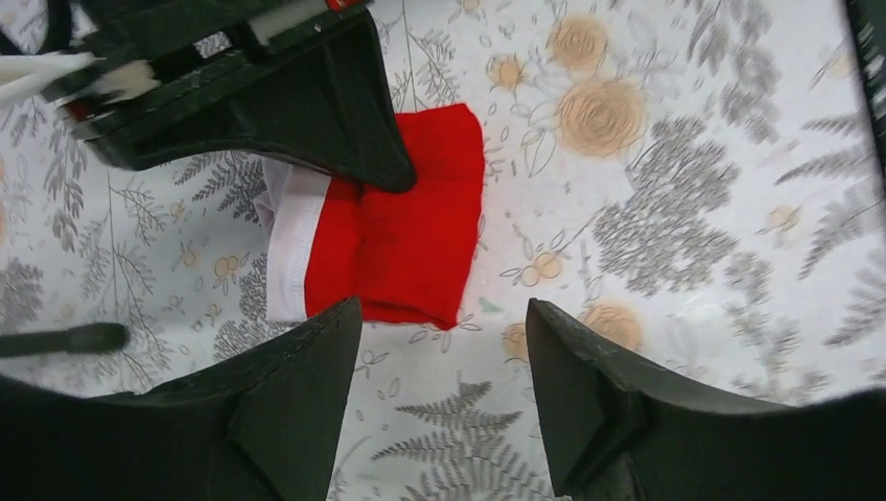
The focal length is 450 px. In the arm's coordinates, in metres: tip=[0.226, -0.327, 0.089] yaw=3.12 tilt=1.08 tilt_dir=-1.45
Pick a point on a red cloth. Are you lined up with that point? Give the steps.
Red cloth: at (395, 239)
Going straight down, the gripper lands at: (479, 320)
Gap right in the picture ≈ -0.035 m
Gap up in the picture ≈ 0.037 m
Picture right, in the arm's axes = (cos(yaw), sin(yaw)) = (cos(3.12), sin(3.12)) = (-1.000, 0.022)
Picture up, in the arm's axes = (-sin(yaw), cos(yaw)) = (-0.022, -1.000)
Move = gap right × picture right + gap up × picture up = -0.035 × (-1.000, 0.022) + 0.037 × (-0.022, -1.000) = (0.034, -0.038) m
Goal = tip + move = (0.226, -0.327) + (0.034, -0.038) = (0.260, -0.365) m
Distance to move = √(0.034² + (-0.038)²) = 0.051 m
Lined up (within 0.02 m)? 0.051 ≥ 0.02, so no
